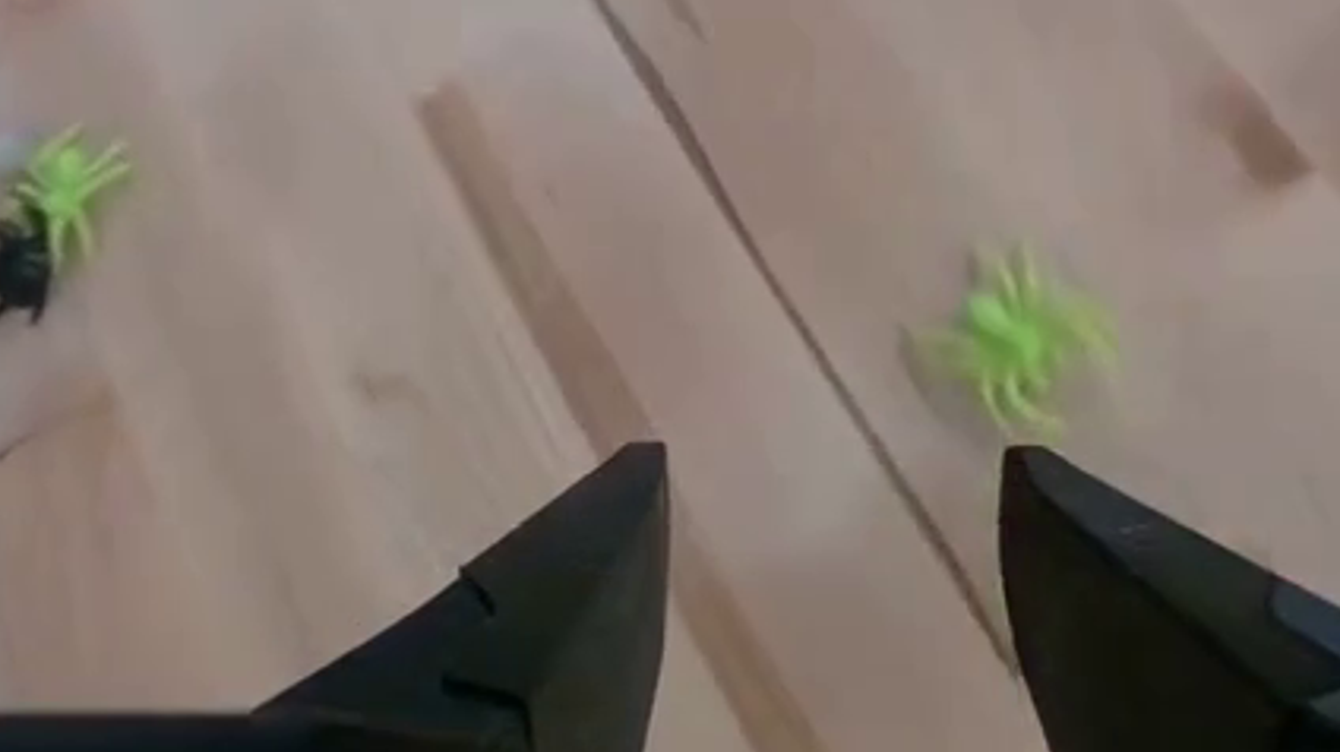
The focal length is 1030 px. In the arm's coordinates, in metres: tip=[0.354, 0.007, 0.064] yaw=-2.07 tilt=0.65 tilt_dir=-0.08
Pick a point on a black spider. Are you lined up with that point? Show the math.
Black spider: at (17, 257)
Where the gripper would land if lowered straight down: (941, 524)
Gap right in the image ≈ -0.203 m
Gap up in the image ≈ 0.060 m
Image right, in the arm's axes = (cos(yaw), sin(yaw)) = (cos(-2.07), sin(-2.07)) = (-0.479, -0.878)
Image up, in the arm's axes = (-sin(yaw), cos(yaw)) = (0.878, -0.479)
Move = gap right × image right + gap up × image up = -0.203 × (-0.479, -0.878) + 0.060 × (0.878, -0.479) = (0.150, 0.149) m
New position = tip + move = (0.354, 0.007) + (0.150, 0.149) = (0.504, 0.156) m
Distance to move = √(0.150² + 0.149²) = 0.211 m
Lined up (within 0.02 m)? 0.211 ≥ 0.02, so no
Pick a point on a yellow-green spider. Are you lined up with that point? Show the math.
Yellow-green spider: at (1028, 330)
Where the gripper would land if lowered straight down: (941, 524)
Gap right in the image ≈ 0.015 m
Gap up in the image ≈ 0.032 m
Image right, in the arm's axes = (cos(yaw), sin(yaw)) = (cos(-2.07), sin(-2.07)) = (-0.479, -0.878)
Image up, in the arm's axes = (-sin(yaw), cos(yaw)) = (0.878, -0.479)
Move = gap right × image right + gap up × image up = 0.015 × (-0.479, -0.878) + 0.032 × (0.878, -0.479) = (0.021, -0.028) m
New position = tip + move = (0.354, 0.007) + (0.021, -0.028) = (0.375, -0.021) m
Distance to move = √(0.021² + (-0.028)²) = 0.035 m
Lined up (within 0.02 m)? 0.035 ≥ 0.02, so no
